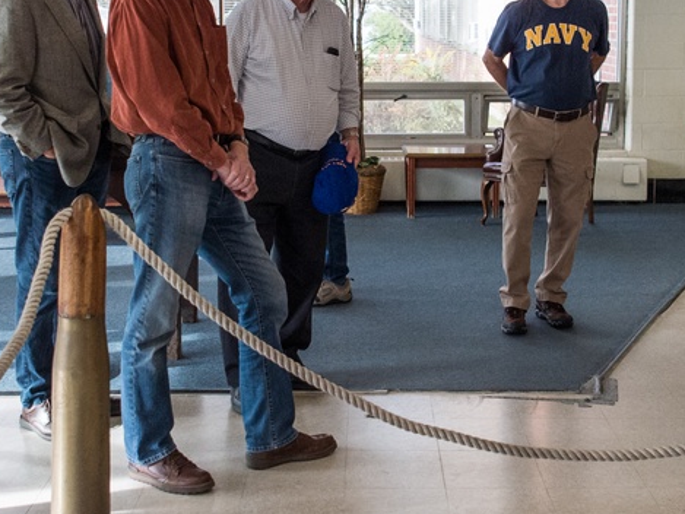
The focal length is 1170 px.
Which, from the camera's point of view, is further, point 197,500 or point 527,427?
point 527,427

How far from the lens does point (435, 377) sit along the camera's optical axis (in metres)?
4.77

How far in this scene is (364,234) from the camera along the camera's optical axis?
27.7 ft

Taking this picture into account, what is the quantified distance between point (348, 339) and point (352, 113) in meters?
1.27

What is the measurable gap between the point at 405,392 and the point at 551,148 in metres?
1.56

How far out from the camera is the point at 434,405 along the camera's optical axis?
4.40 m

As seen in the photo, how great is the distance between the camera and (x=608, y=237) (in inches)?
330

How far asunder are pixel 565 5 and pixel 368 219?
3840mm

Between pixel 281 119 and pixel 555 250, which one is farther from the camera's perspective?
pixel 555 250

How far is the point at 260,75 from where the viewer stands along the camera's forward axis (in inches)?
164

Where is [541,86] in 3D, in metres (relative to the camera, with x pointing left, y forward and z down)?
(-0.91, 5.44, -0.78)

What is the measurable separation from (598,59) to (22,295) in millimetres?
3038

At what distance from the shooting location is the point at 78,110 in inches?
148

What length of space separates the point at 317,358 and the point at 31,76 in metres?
1.89

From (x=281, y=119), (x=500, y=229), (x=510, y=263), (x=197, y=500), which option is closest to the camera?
(x=197, y=500)

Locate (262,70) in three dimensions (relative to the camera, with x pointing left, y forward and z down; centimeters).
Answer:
(29, 416, -67)

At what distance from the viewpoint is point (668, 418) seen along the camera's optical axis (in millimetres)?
4291

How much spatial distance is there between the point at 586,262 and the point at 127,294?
288 cm

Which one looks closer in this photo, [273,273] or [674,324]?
[273,273]

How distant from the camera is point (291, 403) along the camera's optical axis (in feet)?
12.3

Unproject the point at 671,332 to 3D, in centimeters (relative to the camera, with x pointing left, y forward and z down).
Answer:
(-151, 558, 34)

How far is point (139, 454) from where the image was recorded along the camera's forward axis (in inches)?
138

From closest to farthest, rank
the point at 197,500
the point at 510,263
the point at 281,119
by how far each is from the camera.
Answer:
the point at 197,500 < the point at 281,119 < the point at 510,263
